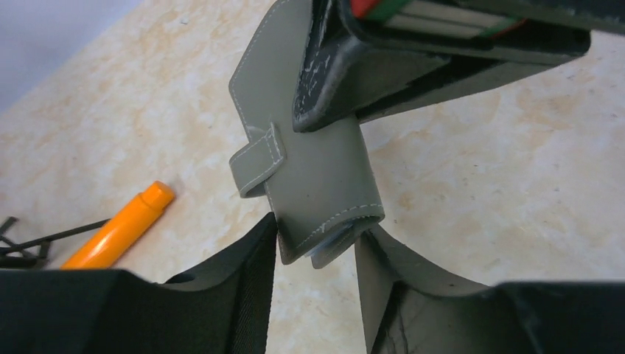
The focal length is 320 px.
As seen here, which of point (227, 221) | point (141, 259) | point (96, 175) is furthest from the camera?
point (96, 175)

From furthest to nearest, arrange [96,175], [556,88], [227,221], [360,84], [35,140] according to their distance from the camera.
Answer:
[35,140], [96,175], [227,221], [556,88], [360,84]

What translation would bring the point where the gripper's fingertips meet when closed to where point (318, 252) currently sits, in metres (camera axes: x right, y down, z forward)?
(0.000, 0.015, -0.004)

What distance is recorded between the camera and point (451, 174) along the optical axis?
25.3 centimetres

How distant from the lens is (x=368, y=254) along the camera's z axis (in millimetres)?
100

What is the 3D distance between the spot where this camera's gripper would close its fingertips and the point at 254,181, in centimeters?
3.5

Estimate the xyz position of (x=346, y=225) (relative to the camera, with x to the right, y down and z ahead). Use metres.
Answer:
(0.010, 0.017, 0.115)

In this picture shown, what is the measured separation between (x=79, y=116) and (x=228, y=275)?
50.9cm

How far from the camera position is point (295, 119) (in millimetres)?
126

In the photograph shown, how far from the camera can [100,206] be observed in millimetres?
377

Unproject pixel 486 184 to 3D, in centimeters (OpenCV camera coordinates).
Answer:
(12.8, 0.5, 24.1)

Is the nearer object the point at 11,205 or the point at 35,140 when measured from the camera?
the point at 11,205

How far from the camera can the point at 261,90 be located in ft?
0.503

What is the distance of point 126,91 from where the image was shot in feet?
1.428

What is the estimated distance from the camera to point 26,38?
49.7cm

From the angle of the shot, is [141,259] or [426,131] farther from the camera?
[141,259]

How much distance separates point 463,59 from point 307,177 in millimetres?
71

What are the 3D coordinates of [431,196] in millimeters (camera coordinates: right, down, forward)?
(90, 15, 252)

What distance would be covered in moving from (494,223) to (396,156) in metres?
0.090

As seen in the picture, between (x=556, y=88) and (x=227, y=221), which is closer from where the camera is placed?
(x=556, y=88)

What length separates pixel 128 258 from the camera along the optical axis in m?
0.336

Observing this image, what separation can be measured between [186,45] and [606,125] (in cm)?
45.2

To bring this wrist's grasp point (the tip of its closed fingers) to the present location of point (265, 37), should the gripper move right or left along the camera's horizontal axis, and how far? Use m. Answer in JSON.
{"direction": "left", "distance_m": 0.024}

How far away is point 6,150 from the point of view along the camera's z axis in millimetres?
493

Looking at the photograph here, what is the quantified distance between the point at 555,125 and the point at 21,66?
743 mm

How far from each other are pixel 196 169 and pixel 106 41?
0.325 metres

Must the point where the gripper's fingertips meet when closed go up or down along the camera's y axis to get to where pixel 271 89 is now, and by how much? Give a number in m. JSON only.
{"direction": "up", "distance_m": 0.060}
